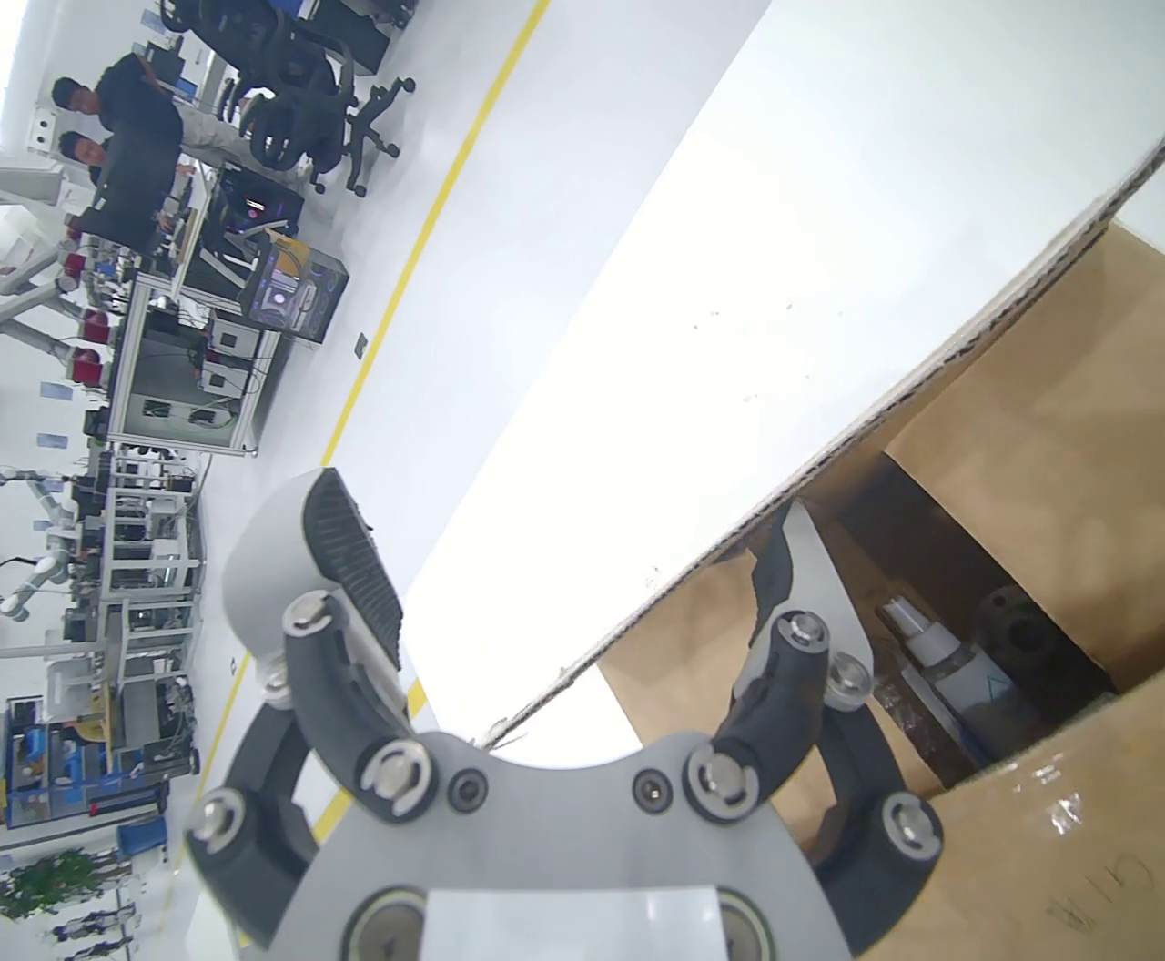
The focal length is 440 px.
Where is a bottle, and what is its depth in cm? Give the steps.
Pixel: (977, 689)
Edges: (937, 692), (985, 652)
Size in pixels = √((985 − 937)² + (692 − 652)²) = 62 px
True size ≈ 3.6 cm
Distance from the camera = focal length × true size ÷ size in pixels = 440 × 3.6 ÷ 62 = 25.5 cm
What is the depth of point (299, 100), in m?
2.037
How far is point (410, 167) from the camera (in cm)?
214.0
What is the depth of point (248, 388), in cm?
293.7
